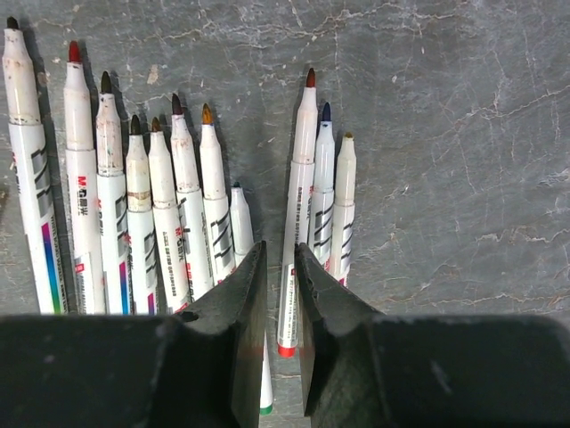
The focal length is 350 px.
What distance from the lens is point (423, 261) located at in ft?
0.596

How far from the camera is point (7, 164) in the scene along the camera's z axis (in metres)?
0.128

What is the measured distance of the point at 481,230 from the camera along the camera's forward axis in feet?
0.596

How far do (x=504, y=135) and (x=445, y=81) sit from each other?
43 mm

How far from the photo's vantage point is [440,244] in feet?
0.590

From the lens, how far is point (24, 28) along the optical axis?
11.4 cm

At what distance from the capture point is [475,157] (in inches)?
6.49

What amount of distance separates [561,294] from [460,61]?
6.41 inches

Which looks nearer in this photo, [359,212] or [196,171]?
[196,171]

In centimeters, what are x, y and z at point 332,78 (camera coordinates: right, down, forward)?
(1.9, -5.5, 13.9)

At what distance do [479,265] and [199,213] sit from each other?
6.03 inches

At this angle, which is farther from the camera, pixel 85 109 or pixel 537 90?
pixel 537 90

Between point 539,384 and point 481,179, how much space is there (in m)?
0.161

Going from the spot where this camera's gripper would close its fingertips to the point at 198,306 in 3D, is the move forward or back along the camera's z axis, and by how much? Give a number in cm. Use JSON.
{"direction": "back", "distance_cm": 6.7}

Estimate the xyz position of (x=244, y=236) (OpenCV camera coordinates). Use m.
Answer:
(-0.017, 0.009, 0.147)

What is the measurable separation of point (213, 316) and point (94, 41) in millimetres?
106

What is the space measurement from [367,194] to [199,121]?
0.081 meters

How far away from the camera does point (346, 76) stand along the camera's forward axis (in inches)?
5.50

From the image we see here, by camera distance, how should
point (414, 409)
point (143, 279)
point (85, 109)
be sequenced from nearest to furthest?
point (414, 409)
point (85, 109)
point (143, 279)

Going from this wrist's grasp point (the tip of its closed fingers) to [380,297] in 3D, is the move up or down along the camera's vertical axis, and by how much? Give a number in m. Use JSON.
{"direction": "down", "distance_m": 0.027}

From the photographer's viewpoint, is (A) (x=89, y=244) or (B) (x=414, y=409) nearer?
(B) (x=414, y=409)

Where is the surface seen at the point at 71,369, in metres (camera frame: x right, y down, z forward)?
(-0.020, 0.014, 0.032)

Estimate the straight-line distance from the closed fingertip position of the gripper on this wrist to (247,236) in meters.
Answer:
0.016

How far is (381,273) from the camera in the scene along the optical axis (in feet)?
0.587

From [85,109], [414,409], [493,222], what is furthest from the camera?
[493,222]

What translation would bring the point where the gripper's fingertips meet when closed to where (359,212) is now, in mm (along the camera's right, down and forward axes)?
(37, -18, 14)

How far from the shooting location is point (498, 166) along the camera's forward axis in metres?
0.169
